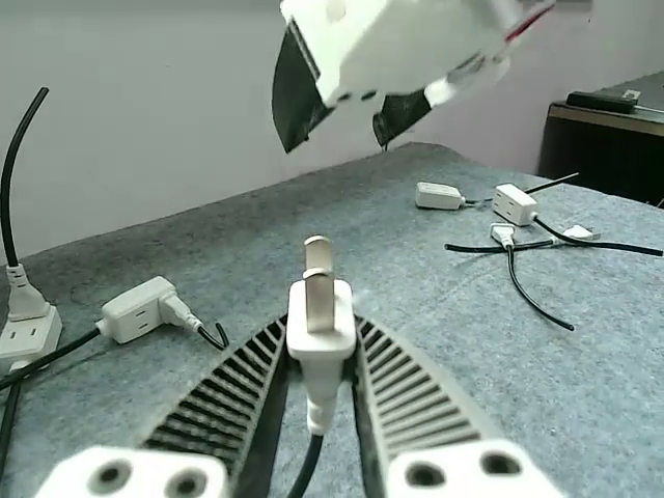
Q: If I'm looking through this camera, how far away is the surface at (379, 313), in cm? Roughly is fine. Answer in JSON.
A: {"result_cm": 36}
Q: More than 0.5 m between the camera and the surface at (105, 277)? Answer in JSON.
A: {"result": false}
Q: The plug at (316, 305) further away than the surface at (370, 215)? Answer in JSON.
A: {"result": false}
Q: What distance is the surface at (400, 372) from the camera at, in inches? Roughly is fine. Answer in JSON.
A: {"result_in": 4}
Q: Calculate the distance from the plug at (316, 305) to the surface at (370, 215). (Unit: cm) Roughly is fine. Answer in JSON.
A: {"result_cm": 42}
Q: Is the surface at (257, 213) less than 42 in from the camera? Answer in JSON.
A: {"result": true}
